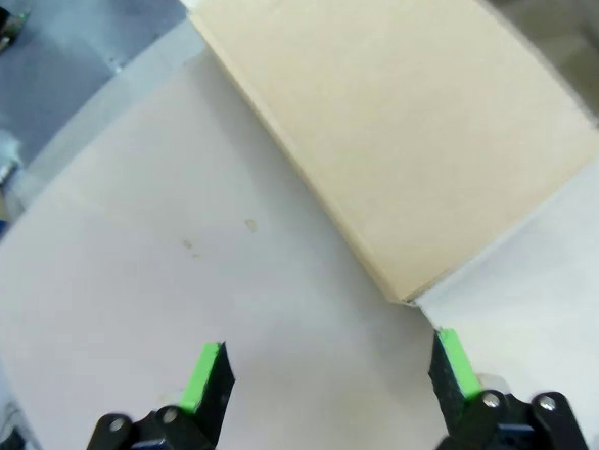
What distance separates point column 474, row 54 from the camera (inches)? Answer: 5.6 in, roughly.
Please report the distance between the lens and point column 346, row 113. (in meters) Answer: The depth is 0.180 m.
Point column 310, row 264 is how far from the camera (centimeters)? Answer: It's roughly 29.5 cm from the lens.
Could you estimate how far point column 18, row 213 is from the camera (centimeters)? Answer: Close to 151.0 cm.
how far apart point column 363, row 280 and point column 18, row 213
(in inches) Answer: Close to 75.7 in.
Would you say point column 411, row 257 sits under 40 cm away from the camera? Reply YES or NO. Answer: YES
